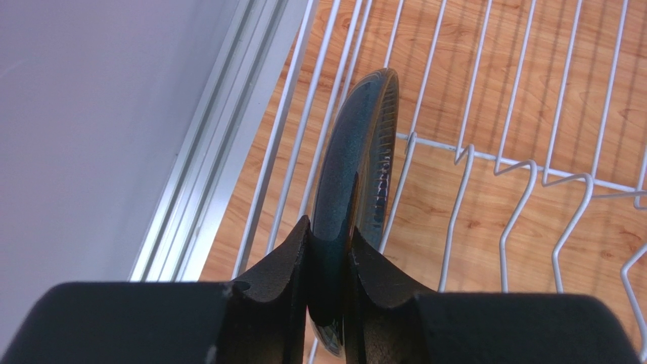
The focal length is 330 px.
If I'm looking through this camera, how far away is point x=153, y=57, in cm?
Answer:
I'd say 22.0 cm.
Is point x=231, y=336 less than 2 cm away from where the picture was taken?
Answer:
no
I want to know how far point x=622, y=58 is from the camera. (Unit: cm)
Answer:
I'd estimate 24.6 cm.
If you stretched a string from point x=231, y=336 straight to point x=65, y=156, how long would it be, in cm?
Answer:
It's about 20.3 cm.
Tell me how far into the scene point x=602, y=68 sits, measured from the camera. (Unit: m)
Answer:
Somewhere near 0.246 m.
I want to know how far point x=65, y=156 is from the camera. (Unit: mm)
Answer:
It's about 183 mm away.
